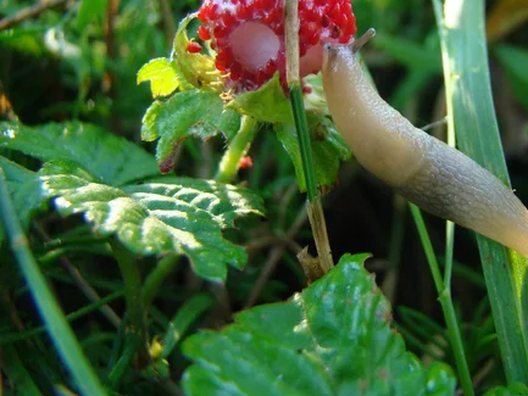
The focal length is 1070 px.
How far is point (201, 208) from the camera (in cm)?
9.1
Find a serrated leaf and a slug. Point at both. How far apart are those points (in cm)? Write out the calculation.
Serrated leaf: pixel (159, 216), depth ≈ 8.8 cm
Slug: pixel (422, 159), depth ≈ 9.6 cm
Gap in the image plane ≈ 2.3 cm
Depth gap = 9.6 − 8.8 = 0.8 cm
Total distance = √(gap in the image plane² + depth gap²) = √(2.3² + 0.8²) = 2.4 cm
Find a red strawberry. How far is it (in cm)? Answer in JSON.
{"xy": [262, 14], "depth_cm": 9.3}
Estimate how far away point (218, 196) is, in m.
0.09
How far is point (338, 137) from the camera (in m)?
0.10
